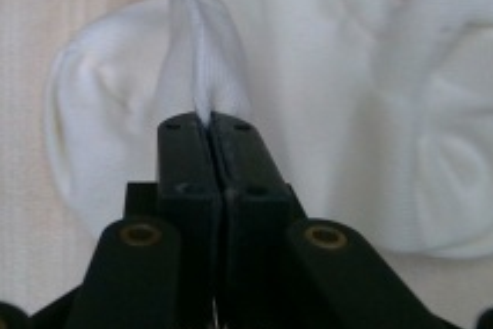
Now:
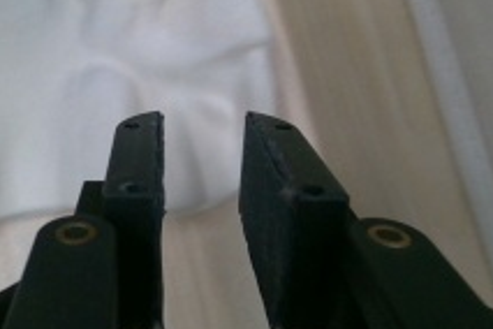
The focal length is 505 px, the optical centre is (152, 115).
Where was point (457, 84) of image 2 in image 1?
out of view
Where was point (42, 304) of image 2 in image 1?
on the gripper
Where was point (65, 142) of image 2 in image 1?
[342, 176]
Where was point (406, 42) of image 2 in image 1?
out of view
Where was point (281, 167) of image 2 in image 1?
on the gripper
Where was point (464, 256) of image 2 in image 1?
out of view
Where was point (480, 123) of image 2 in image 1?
out of view
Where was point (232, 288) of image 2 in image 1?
out of view
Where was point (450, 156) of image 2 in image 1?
out of view
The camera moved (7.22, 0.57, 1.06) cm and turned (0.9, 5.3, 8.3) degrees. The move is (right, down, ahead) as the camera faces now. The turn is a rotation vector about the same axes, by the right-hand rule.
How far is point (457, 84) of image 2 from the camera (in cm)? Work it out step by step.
In image 1: out of view, so can't triangulate
Depth by eye ~ 14.7 cm
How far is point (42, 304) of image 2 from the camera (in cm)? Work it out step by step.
In image 1: it moves with the camera, so can't triangulate
Depth by eye ~ 5.5 cm
